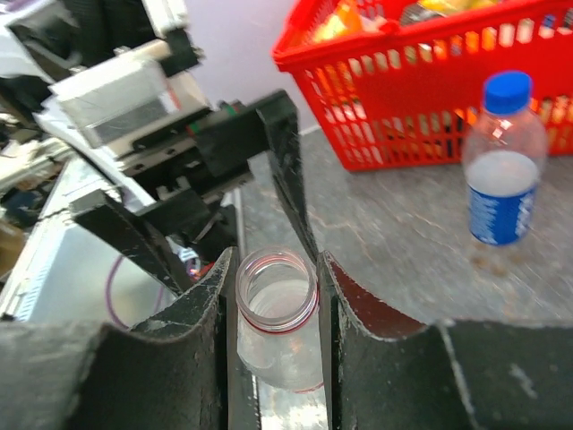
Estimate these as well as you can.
<question>How wide must the gripper open to fit around the blue-labelled bottle at (504, 156)?
[A] 10.3 cm
[B] 6.5 cm
[C] 16.3 cm</question>
<answer>B</answer>
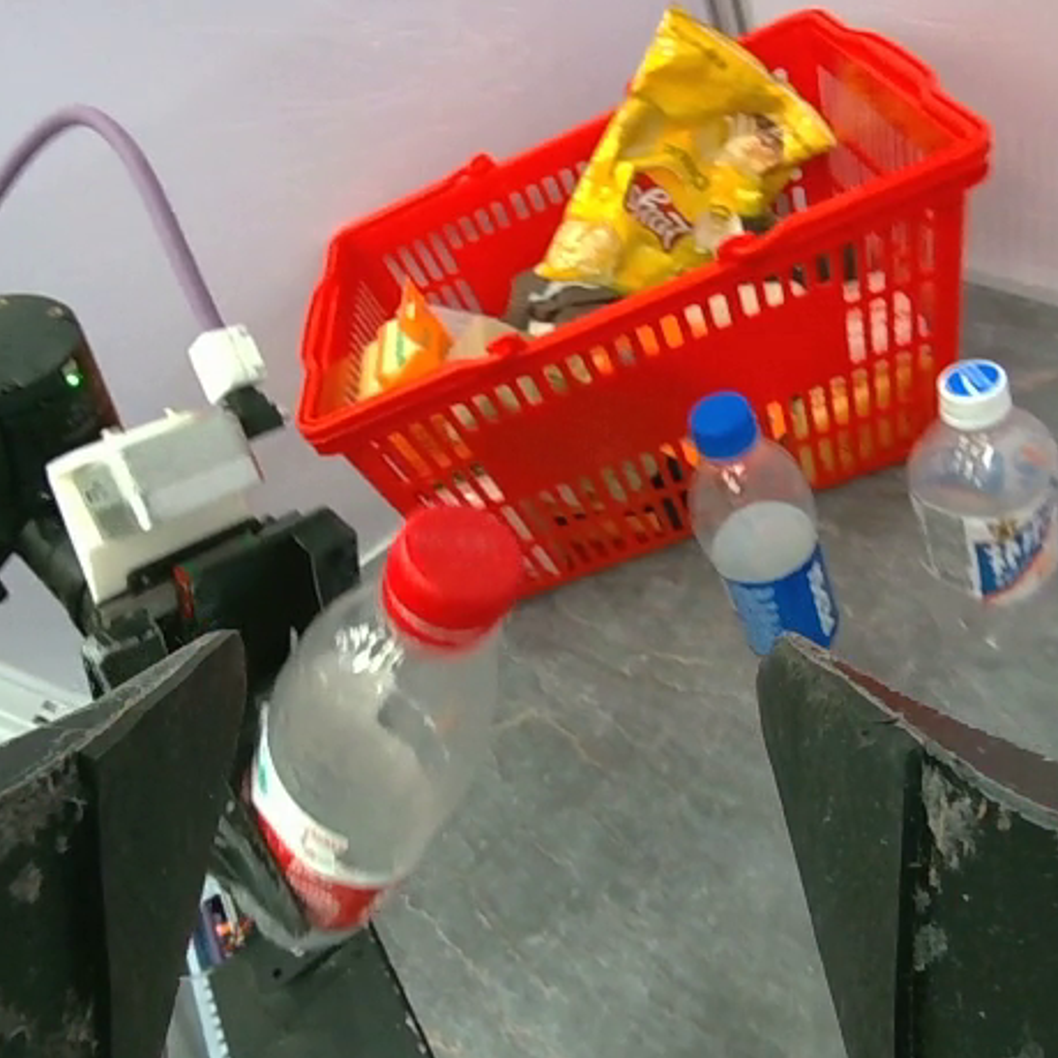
<question>How wide must the gripper open to fit around the red cap at (452, 577)?
[A] 1.8 cm
[B] 3.2 cm</question>
<answer>B</answer>
